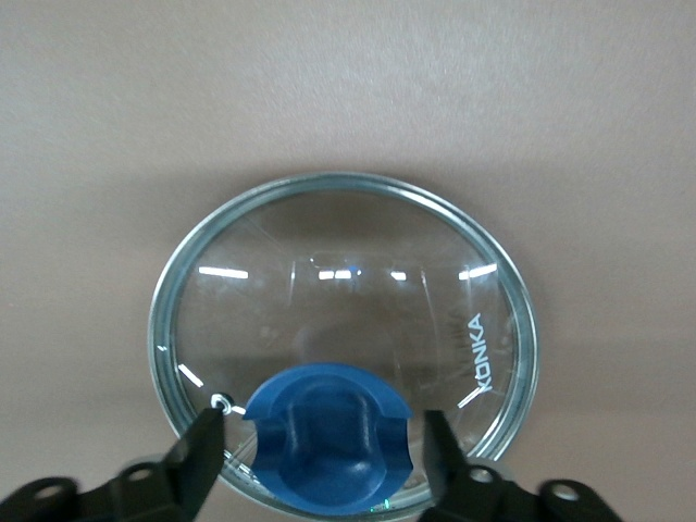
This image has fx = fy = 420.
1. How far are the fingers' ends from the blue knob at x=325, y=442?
1.6 cm away.
